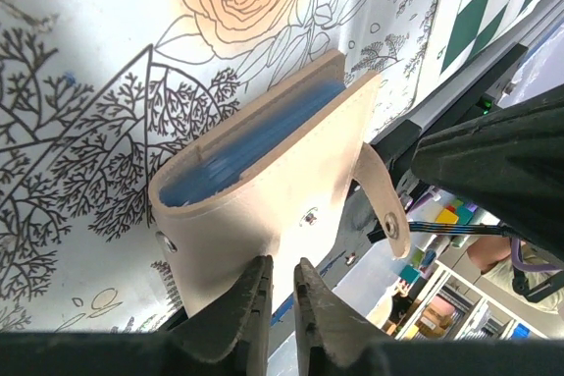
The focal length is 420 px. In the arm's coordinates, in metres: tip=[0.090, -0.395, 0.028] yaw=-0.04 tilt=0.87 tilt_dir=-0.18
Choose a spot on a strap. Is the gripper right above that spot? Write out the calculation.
Strap: at (372, 177)
Spot straight below the gripper: (276, 260)
Error right in the picture: about 0.045 m
Error up in the picture: about 0.010 m
Picture right, in the arm's axes = (cos(yaw), sin(yaw)) = (cos(-0.04), sin(-0.04)) = (0.999, -0.040)
Picture up, in the arm's axes = (-sin(yaw), cos(yaw)) = (0.040, 0.999)
Move = error right * picture right + error up * picture up = 0.045 * (0.999, -0.040) + 0.010 * (0.040, 0.999) = (0.045, 0.008) m
New position = tip + move = (0.090, -0.395) + (0.045, 0.008) = (0.135, -0.387) m
Length of the move = sqrt(0.045^2 + 0.008^2) = 0.046 m
Lined up (within 0.02 m)? 0.046 >= 0.02, so no
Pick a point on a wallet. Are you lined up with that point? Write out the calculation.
Wallet: at (248, 191)
Spot straight below the gripper: (276, 260)
Error right in the picture: about -0.009 m
Error up in the picture: about 0.048 m
Picture right, in the arm's axes = (cos(yaw), sin(yaw)) = (cos(-0.04), sin(-0.04)) = (0.999, -0.040)
Picture up, in the arm's axes = (-sin(yaw), cos(yaw)) = (0.040, 0.999)
Move = error right * picture right + error up * picture up = -0.009 * (0.999, -0.040) + 0.048 * (0.040, 0.999) = (-0.007, 0.048) m
New position = tip + move = (0.090, -0.395) + (-0.007, 0.048) = (0.083, -0.347) m
Length of the move = sqrt((-0.007)^2 + 0.048^2) = 0.049 m
Lined up (within 0.02 m)? 0.049 >= 0.02, so no
